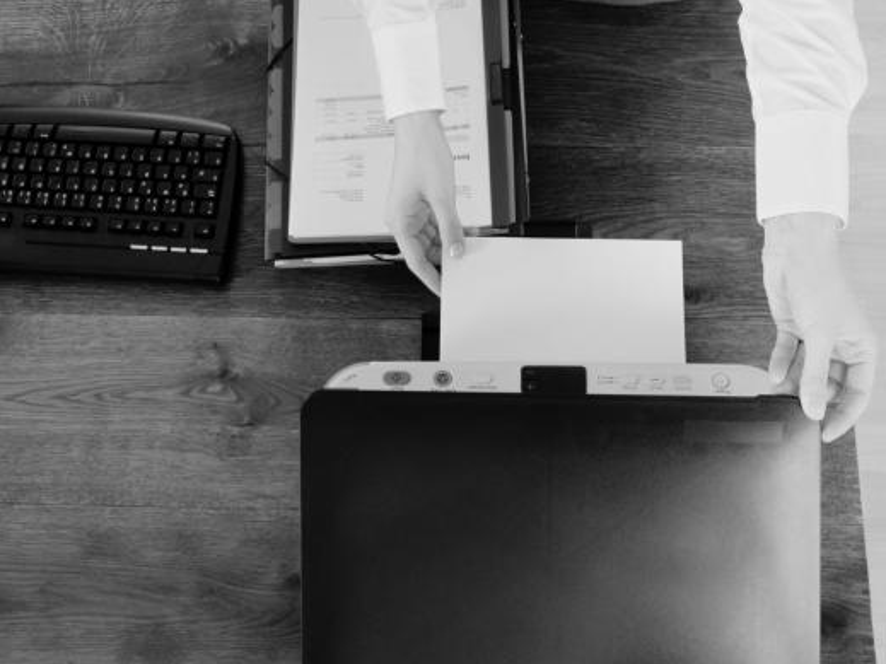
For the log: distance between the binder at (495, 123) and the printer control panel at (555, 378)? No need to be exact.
Around 0.3 m.
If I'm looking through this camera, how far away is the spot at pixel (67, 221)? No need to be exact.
Around 1.3 m.
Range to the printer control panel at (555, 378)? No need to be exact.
Around 1.1 m.
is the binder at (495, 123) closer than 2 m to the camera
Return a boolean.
True
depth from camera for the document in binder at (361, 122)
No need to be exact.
Around 1.3 m.
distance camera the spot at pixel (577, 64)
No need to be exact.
Around 1.3 m.
